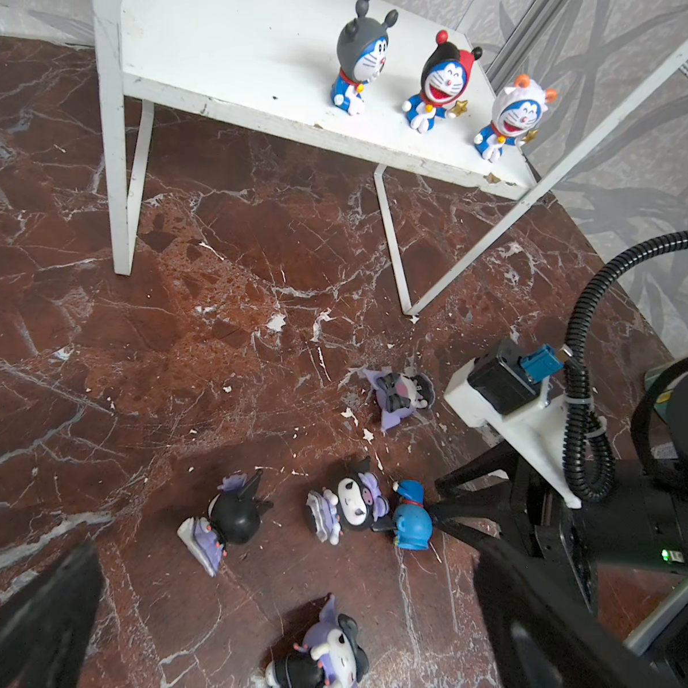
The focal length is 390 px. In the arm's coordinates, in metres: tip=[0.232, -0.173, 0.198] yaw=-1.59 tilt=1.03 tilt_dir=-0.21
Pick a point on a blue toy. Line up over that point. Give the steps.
Blue toy: pixel (364, 39)
Spot straight below the gripper: (193, 578)
Offset right in the image ≈ 0.040 m
Offset up in the image ≈ 0.238 m
Image right, in the arm's axes = (cos(yaw), sin(yaw)) = (cos(-1.59), sin(-1.59)) = (-0.019, -1.000)
Image up, in the arm's axes = (-sin(yaw), cos(yaw)) = (1.000, -0.019)
Move = offset right × image right + offset up × image up = 0.040 × (-0.019, -1.000) + 0.238 × (1.000, -0.019) = (0.237, -0.045) m
New position = tip + move = (0.232, -0.173) + (0.237, -0.045) = (0.469, -0.218) m
Distance to move = √(0.237² + (-0.045)²) = 0.241 m
Already lined up (within 0.02 m)? 0.241 ≥ 0.02, so no
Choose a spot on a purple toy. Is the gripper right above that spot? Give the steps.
Purple toy: pixel (356, 505)
Spot straight below the gripper: (193, 578)
Offset right in the image ≈ 0.105 m
Offset up in the image ≈ 0.041 m
Image right, in the arm's axes = (cos(yaw), sin(yaw)) = (cos(-1.59), sin(-1.59)) = (-0.019, -1.000)
Image up, in the arm's axes = (-sin(yaw), cos(yaw)) = (1.000, -0.019)
Move = offset right × image right + offset up × image up = 0.105 × (-0.019, -1.000) + 0.041 × (1.000, -0.019) = (0.039, -0.106) m
New position = tip + move = (0.232, -0.173) + (0.039, -0.106) = (0.271, -0.279) m
Distance to move = √(0.039² + (-0.106)²) = 0.113 m
Lined up (within 0.02 m)? 0.113 ≥ 0.02, so no
